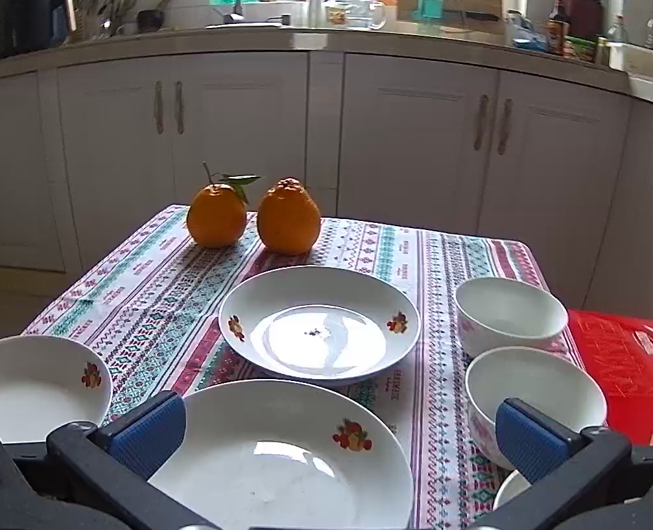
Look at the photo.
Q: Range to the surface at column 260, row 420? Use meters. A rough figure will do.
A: 0.33 meters
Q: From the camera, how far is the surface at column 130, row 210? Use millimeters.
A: 1345 millimeters
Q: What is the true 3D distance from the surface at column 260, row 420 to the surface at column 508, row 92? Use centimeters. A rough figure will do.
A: 105 centimeters
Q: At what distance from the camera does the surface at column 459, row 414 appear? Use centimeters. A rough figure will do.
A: 37 centimeters
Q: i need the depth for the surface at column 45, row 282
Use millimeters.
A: 1498 millimeters
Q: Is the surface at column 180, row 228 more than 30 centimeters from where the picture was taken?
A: yes
